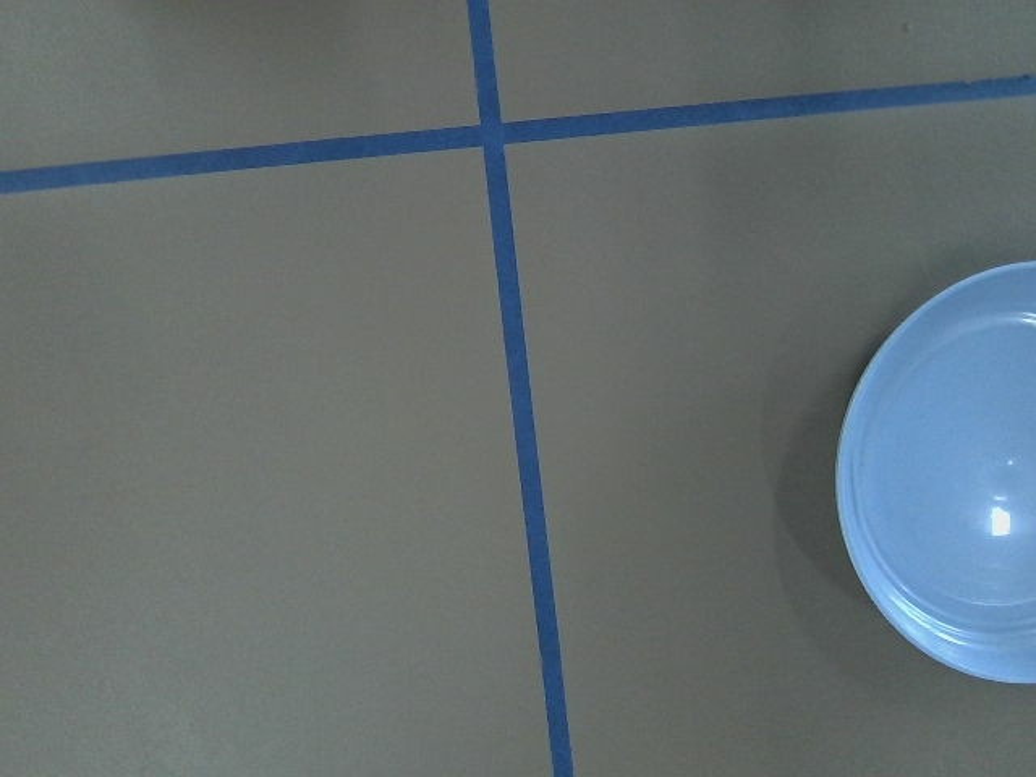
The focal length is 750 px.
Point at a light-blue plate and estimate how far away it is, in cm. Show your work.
Location: (955, 488)
Edge pixels: (935, 295), (935, 659)
Apparent span = 659 − 295 = 364 px
Real span ≈ 17.4 cm
Depth = focal length × real span / apparent span = 750 × 17.4 / 364 = 35.9 cm
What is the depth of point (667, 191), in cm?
36.3
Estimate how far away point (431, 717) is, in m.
0.369
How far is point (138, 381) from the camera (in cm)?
35.5
